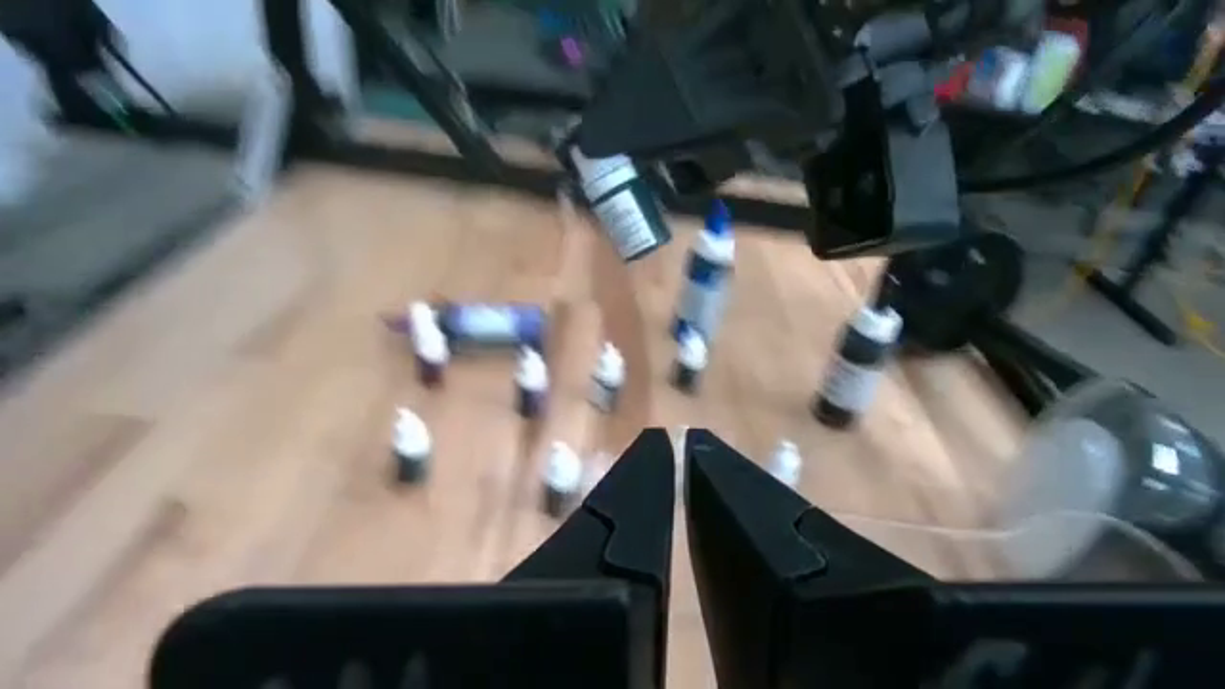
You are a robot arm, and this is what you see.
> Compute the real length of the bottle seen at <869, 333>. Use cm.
I'd guess 11.6 centimetres.
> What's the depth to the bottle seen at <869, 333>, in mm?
It's about 419 millimetres away.
